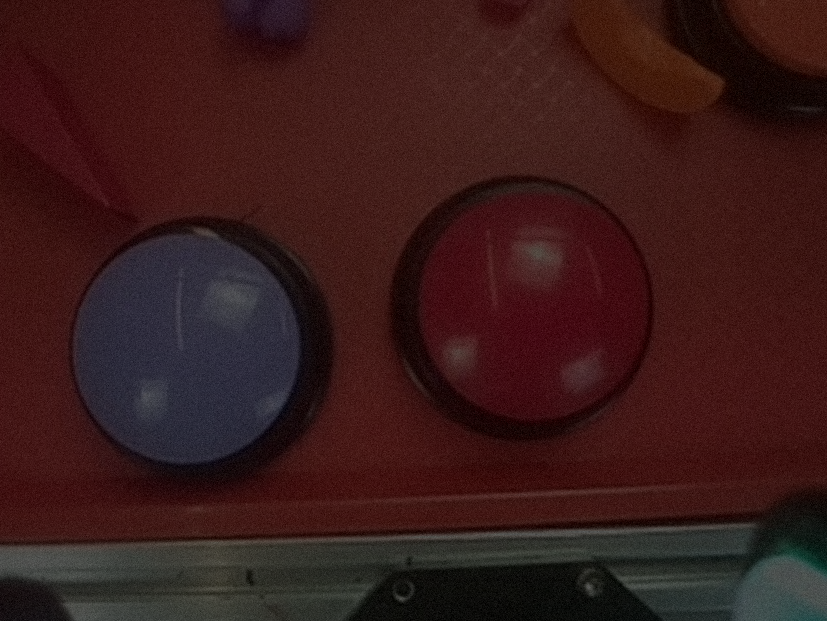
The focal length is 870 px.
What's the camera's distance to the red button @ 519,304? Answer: 0.271 m
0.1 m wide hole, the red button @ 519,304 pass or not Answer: yes
